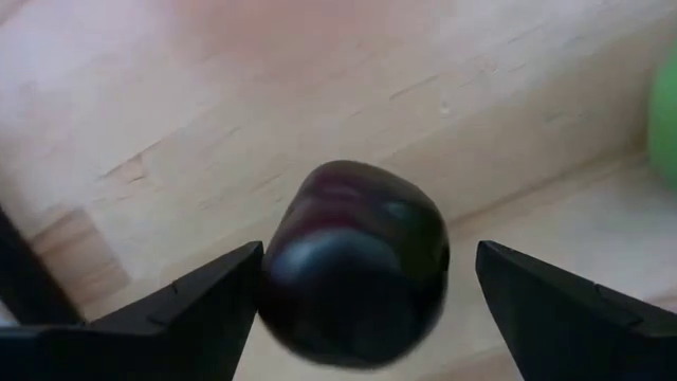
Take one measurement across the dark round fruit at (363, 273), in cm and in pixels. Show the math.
True span ≈ 4.6 cm
Edges: (276, 229), (440, 312)
Span in the image = √((440 - 276)² + (312 - 229)²) = 184 px
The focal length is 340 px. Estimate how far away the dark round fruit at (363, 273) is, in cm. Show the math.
Distance = focal length · true span / span in the image = 340 · 4.6 / 184 = 8.5 cm
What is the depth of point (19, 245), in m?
0.15
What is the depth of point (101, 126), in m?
0.13
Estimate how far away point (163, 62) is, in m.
0.12
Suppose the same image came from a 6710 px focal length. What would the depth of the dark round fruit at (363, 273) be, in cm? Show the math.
Distance = focal length · true span / span in the image = 6710 · 4.6 / 184 = 167.7 cm
